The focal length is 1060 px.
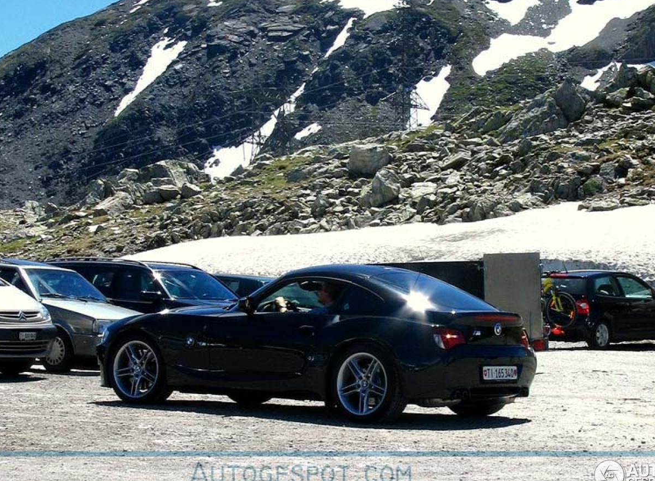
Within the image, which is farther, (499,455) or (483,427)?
(483,427)

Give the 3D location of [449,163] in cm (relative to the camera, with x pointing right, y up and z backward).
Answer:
(809, 514, -7046)

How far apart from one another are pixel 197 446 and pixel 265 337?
2.26 m

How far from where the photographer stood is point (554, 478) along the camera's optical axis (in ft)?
22.6

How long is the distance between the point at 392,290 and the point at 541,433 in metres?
1.91

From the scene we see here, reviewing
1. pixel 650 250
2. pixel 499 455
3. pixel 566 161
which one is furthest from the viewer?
pixel 566 161

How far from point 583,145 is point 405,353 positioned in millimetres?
57760

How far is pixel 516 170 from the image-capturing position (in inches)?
2541

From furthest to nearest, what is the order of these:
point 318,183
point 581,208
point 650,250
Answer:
point 318,183 > point 581,208 > point 650,250

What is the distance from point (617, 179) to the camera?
57.2 m

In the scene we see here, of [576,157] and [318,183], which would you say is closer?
[576,157]

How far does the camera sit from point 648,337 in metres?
21.9

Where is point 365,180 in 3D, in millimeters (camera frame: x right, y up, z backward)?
(2637, 4147, -73561)

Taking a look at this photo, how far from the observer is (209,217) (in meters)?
71.3

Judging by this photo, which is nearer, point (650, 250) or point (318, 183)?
point (650, 250)

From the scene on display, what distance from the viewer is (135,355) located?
1113 cm

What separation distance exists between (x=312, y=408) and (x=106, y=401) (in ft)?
7.27

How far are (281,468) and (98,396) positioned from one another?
17.0 feet

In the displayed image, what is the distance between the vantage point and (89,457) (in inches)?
298

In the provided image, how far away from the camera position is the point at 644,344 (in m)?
23.9

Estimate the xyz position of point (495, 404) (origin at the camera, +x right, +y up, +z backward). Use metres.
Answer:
(1.62, -1.58, -10.21)

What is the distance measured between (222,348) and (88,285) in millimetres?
6789

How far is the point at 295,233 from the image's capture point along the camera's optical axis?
6246 cm
